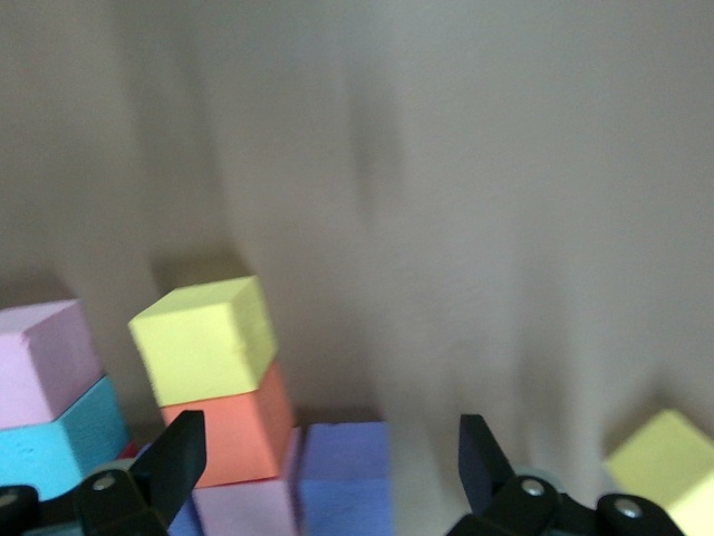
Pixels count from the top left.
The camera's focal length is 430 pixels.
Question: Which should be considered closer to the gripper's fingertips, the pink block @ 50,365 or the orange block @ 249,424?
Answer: the orange block

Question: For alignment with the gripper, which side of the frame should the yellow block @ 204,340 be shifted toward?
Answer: right

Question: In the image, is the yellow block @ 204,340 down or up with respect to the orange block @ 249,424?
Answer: up

